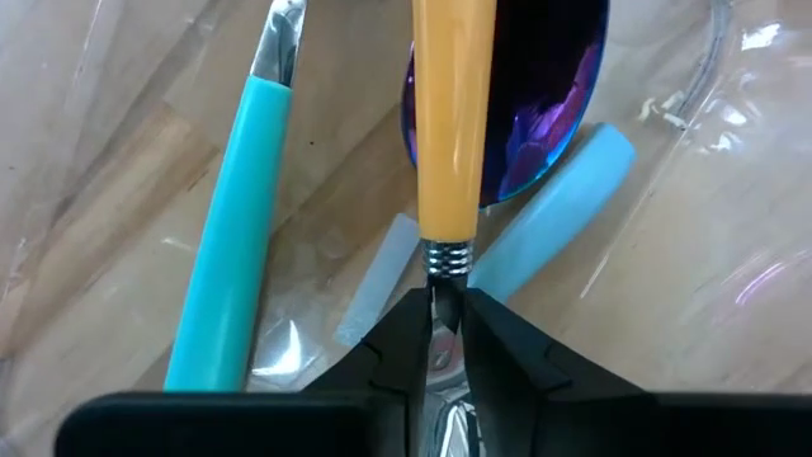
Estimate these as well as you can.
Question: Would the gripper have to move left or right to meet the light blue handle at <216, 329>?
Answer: left

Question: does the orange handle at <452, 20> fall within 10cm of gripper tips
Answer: yes

